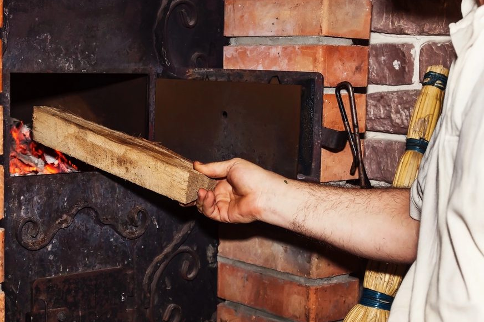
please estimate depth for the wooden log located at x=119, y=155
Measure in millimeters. 1632 millimeters.
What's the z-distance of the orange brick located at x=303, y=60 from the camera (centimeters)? 177.8 centimeters.
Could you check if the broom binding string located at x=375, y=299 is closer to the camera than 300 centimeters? Yes.
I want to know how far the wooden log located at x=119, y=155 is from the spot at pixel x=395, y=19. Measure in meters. 0.549 meters.
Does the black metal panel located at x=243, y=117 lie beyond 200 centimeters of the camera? No.
